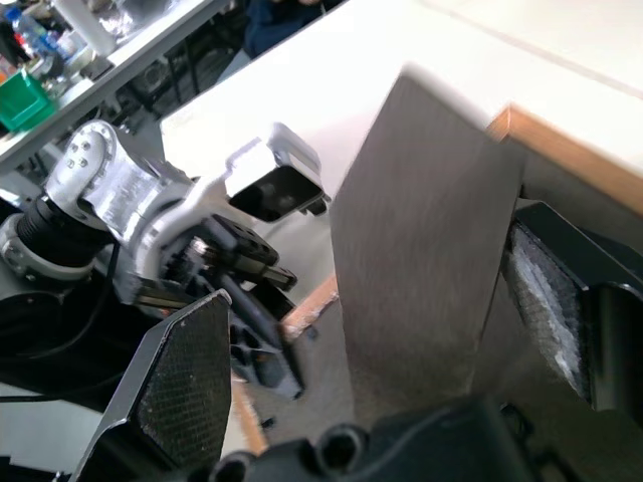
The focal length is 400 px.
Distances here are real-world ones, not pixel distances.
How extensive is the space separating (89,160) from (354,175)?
0.22 meters

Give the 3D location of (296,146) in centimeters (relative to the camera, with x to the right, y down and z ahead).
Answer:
(-1.0, -5.1, 21.4)

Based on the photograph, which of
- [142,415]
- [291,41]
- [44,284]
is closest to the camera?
[142,415]

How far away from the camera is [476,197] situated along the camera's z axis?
0.08 metres

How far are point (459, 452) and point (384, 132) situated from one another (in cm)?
7.2

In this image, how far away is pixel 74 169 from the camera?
0.843 ft

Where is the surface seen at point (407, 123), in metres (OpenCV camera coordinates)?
(0.021, -0.027, 0.091)

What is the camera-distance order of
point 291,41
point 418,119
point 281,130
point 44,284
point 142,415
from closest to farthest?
1. point 142,415
2. point 418,119
3. point 281,130
4. point 44,284
5. point 291,41

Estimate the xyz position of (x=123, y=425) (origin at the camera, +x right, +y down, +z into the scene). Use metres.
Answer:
(-0.031, 0.029, 0.062)

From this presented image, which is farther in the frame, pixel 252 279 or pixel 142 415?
pixel 252 279

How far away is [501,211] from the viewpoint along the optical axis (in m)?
0.08

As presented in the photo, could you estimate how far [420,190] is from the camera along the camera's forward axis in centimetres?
8.9

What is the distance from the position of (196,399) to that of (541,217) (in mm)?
77

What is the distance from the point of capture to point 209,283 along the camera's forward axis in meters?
0.21

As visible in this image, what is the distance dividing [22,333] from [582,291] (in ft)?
1.28

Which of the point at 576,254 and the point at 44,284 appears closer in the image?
the point at 576,254

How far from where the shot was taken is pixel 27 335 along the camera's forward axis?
325 millimetres

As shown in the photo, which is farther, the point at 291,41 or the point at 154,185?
the point at 291,41

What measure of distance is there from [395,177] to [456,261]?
2.4 centimetres

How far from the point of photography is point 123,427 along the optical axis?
0.06 metres

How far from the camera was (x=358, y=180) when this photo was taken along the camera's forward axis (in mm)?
99

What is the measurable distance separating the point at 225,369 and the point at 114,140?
209 mm

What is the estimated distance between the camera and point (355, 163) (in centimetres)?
10.0
